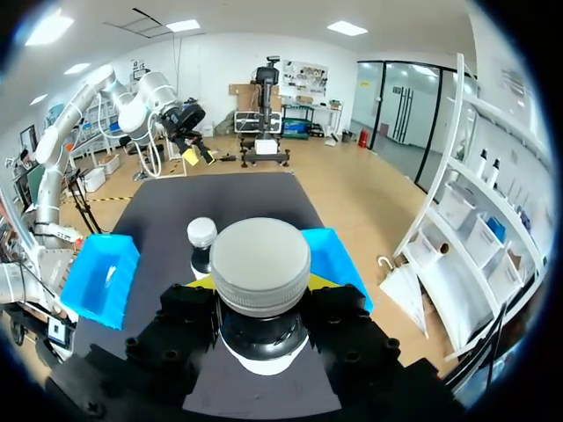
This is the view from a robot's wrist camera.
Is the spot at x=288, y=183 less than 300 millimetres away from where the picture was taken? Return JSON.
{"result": false}
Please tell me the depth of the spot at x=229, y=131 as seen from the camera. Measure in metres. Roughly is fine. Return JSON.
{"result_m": 3.75}
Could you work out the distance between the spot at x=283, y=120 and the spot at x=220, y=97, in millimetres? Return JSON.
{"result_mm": 1513}
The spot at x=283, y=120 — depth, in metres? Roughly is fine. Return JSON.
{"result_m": 3.70}
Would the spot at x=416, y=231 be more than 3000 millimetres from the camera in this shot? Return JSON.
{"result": false}
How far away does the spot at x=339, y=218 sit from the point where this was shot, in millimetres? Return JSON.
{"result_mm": 1829}
